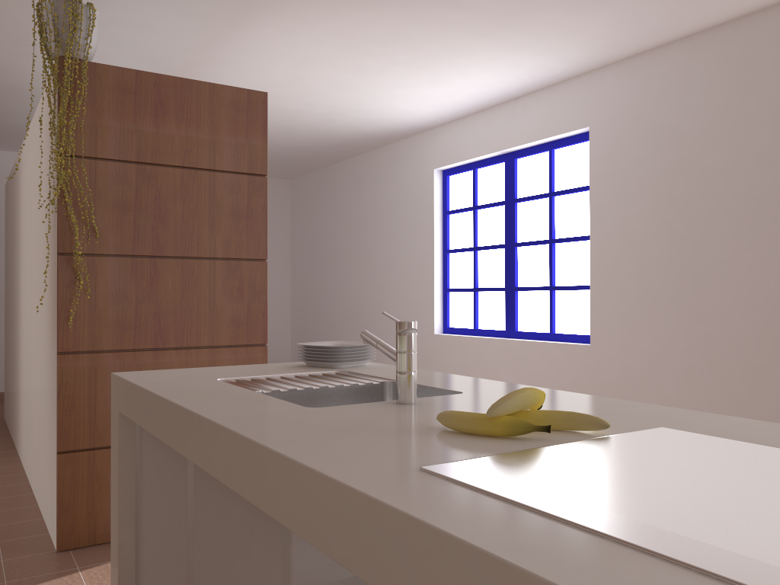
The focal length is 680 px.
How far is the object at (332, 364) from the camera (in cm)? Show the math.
Edge pixels: (304, 362), (369, 362)
Real span: about 21.3 cm
Apparent span = 369 - 304 = 65 px
Distance = focal length * real span / apparent span = 680 * 21.3 / 65 = 222.8 cm
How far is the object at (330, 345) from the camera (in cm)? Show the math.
Edge pixels: (297, 346), (371, 346)
Real span: about 24.1 cm
Apparent span = 371 - 297 = 74 px
Distance = focal length * real span / apparent span = 680 * 24.1 / 74 = 221.5 cm
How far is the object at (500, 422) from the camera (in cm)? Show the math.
Edge pixels: (437, 420), (550, 430)
Real span: about 18.2 cm
Apparent span = sqrt((550 - 437)^2 + (430 - 420)^2) = 113 px
Distance = focal length * real span / apparent span = 680 * 18.2 / 113 = 109.5 cm
